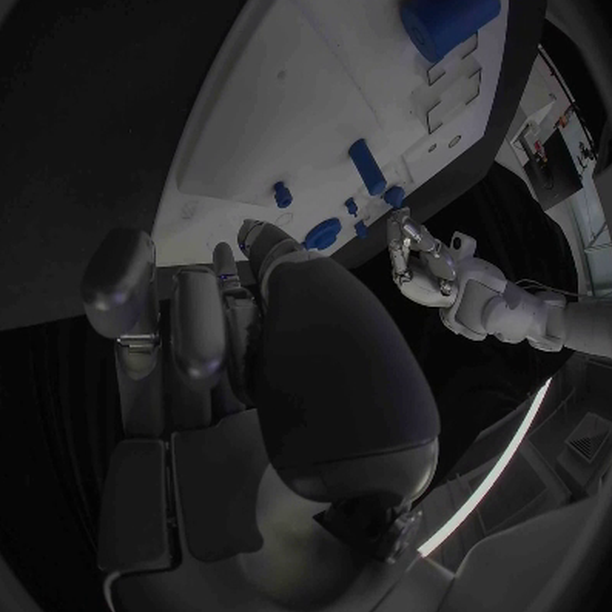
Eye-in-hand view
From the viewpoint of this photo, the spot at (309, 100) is 0.105 metres away.
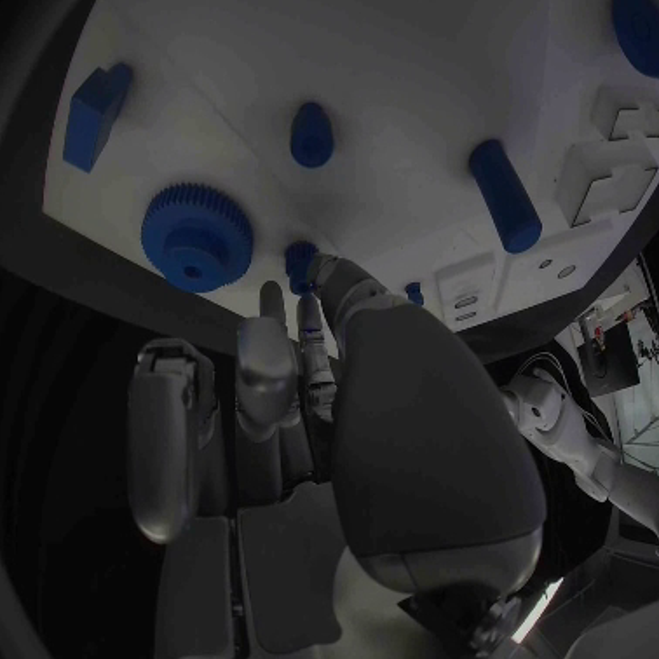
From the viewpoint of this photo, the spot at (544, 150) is 0.082 metres away.
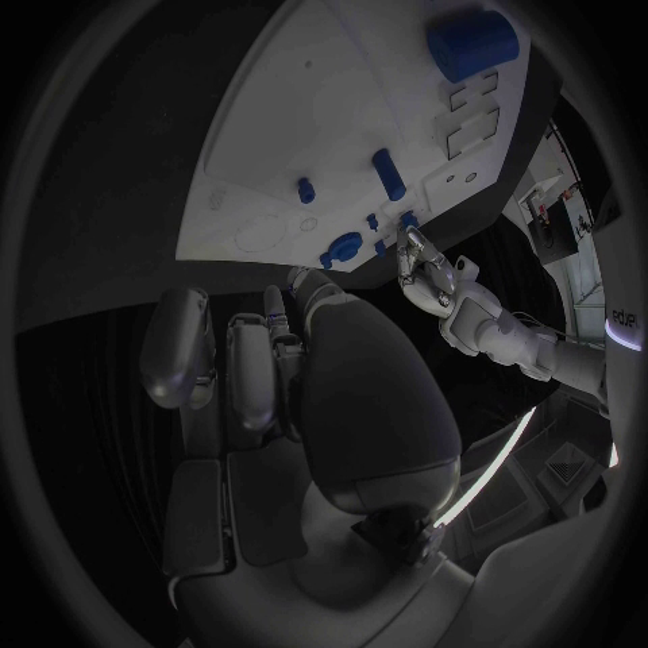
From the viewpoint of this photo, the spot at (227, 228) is 0.176 metres away.
